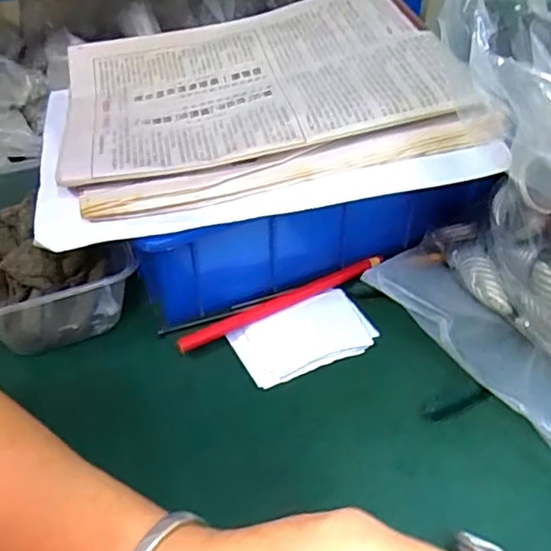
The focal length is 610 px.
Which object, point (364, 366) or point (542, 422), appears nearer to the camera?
point (542, 422)

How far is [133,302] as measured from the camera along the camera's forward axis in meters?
0.421

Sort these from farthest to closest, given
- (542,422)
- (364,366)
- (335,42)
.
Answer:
(335,42), (364,366), (542,422)

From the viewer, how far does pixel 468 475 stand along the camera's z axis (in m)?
0.335

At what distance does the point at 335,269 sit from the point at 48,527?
0.885 feet

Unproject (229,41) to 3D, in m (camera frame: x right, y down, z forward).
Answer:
(-0.037, -0.187, 0.485)

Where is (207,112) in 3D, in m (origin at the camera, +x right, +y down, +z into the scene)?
(-0.046, -0.111, 0.413)

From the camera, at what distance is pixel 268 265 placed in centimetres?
41.2

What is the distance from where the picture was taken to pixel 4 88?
181.0 centimetres

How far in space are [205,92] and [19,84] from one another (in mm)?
1647

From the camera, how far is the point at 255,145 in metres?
0.374

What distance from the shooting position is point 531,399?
1.173 ft

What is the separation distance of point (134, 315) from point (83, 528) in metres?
0.213

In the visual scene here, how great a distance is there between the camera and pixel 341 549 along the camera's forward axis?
0.189 meters

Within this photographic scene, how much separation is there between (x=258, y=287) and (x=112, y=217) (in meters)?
0.116

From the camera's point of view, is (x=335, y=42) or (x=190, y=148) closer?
(x=190, y=148)

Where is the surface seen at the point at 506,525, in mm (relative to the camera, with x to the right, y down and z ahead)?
(117, 127, 315)

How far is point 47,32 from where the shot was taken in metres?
1.973

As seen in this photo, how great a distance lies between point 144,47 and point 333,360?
28.9cm

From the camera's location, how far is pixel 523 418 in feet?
1.159

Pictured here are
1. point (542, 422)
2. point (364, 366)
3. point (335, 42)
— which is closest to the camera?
point (542, 422)

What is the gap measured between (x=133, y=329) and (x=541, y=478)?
0.855ft

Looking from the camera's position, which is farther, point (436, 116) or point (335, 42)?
point (335, 42)
